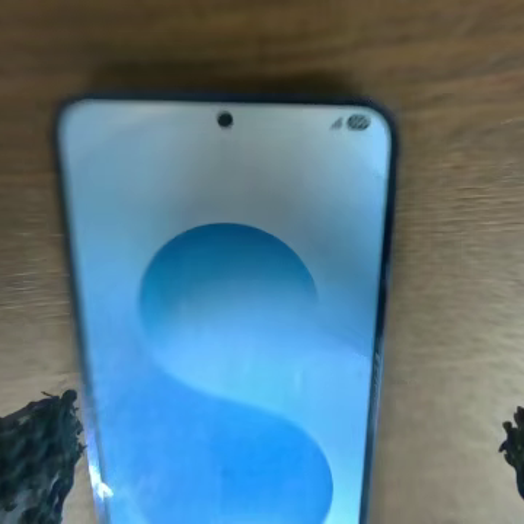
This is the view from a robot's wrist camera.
camera depth of the close phone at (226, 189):
109 mm.
lateral move to align with the close phone:
Left 17 mm.
the close phone above/below tool axis (wrist cam):
Up 39 mm.
